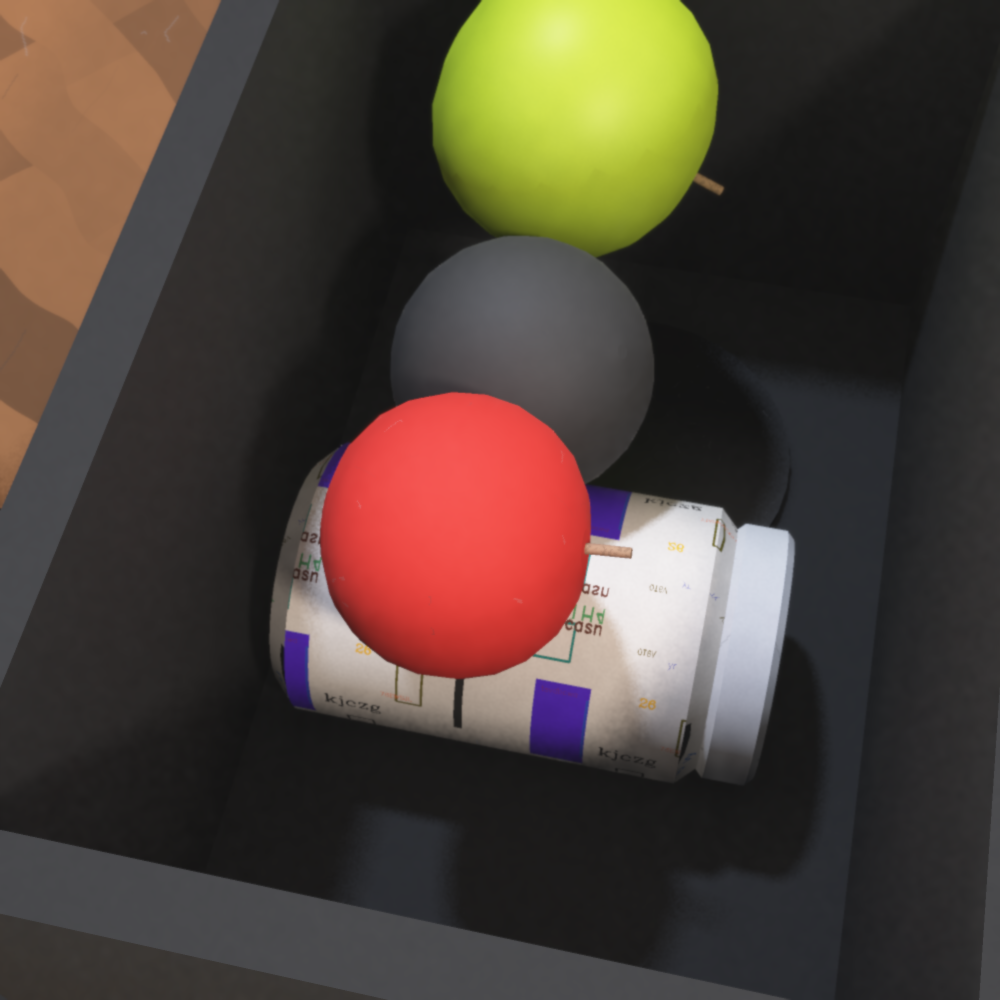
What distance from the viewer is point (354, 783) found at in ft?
1.45

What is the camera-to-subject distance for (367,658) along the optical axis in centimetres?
39.7

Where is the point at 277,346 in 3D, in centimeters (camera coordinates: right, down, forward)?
(-5.9, -4.0, 41.0)

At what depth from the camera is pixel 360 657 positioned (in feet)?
1.30

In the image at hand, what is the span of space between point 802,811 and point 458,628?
15.9 centimetres

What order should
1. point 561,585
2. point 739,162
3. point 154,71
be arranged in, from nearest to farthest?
point 561,585 < point 739,162 < point 154,71

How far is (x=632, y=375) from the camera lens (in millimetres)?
374

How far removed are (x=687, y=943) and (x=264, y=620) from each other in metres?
0.15

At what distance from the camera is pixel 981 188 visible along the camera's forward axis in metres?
0.40

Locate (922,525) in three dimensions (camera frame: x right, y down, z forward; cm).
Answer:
(10.9, 0.7, 40.2)

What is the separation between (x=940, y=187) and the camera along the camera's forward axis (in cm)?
47.0

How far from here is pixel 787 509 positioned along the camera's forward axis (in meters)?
0.48

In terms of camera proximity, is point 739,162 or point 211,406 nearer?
point 211,406

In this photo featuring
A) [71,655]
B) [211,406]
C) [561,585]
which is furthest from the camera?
[211,406]

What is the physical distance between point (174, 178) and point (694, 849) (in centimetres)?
22.7

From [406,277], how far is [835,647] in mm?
191

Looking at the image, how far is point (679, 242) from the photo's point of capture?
51.8 cm

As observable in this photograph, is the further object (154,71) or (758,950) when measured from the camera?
(154,71)

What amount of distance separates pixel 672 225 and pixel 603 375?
6.27 inches

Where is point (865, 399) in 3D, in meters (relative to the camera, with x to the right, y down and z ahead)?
(0.118, -0.032, 0.502)

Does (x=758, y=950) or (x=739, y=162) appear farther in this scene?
(x=739, y=162)

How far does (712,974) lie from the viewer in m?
0.41
